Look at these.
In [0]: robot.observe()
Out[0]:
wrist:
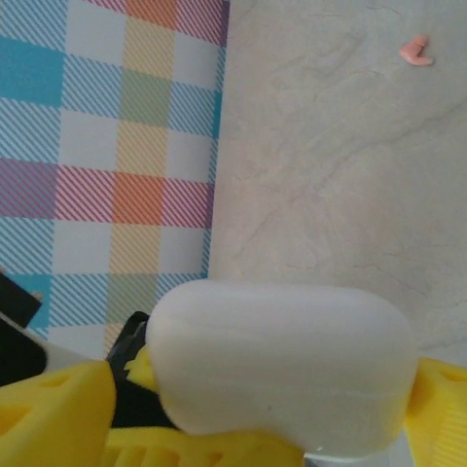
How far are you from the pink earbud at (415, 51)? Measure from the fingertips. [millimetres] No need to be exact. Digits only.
340
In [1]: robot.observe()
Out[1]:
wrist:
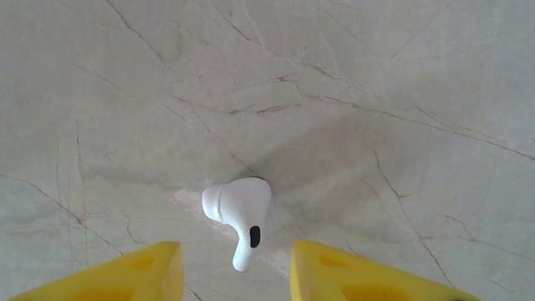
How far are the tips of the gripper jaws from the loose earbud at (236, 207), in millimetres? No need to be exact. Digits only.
27
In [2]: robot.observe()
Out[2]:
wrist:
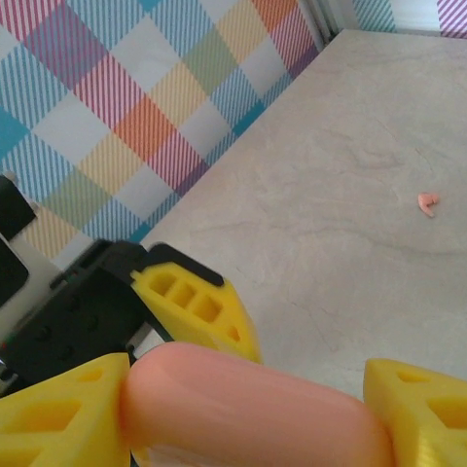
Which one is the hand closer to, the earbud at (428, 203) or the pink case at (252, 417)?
pink case
